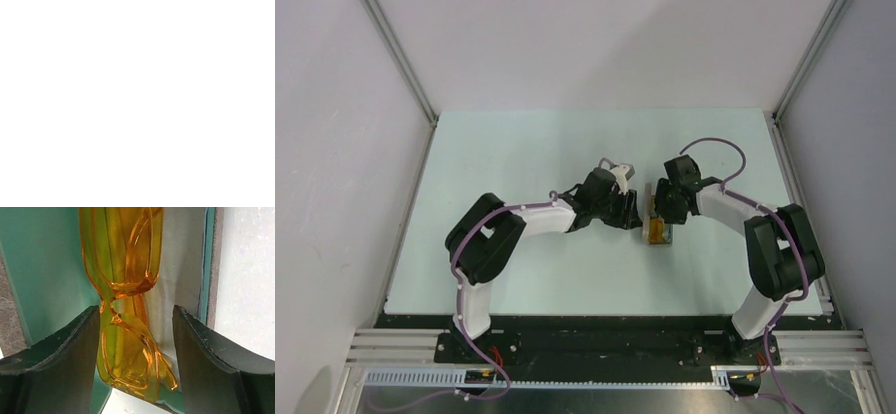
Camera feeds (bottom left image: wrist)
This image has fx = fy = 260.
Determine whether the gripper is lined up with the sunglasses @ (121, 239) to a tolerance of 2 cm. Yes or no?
no

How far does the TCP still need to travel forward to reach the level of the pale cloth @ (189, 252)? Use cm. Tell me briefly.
Around 2.0 cm forward.

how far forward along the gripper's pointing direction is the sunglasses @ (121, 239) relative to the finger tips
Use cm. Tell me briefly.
2.1 cm in the pointing direction.

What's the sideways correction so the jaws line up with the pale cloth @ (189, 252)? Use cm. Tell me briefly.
3.0 cm to the right, more or less.

